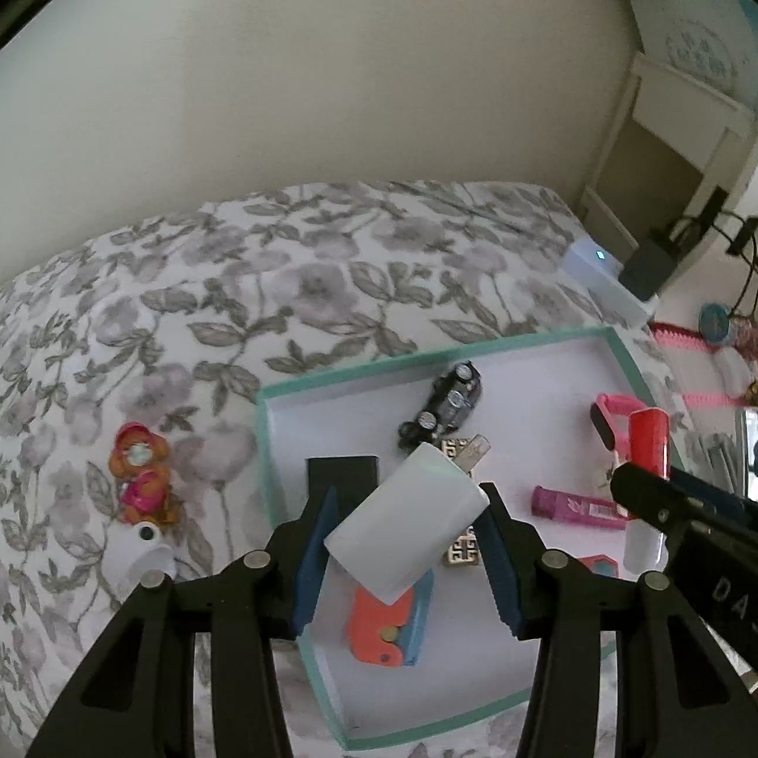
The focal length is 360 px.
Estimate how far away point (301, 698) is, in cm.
15.8
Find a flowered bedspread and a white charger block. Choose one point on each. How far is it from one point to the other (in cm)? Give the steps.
Flowered bedspread: pixel (164, 325), depth ≈ 27.3 cm
White charger block: pixel (407, 522), depth ≈ 8.9 cm
Gap in the image plane ≈ 24.3 cm
Depth gap = 27.3 − 8.9 = 18.4 cm
Distance = √(gap in the image plane² + depth gap²) = √(24.3² + 18.4²) = 30.5 cm
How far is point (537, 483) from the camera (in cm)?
23.3
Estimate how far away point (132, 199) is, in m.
0.34
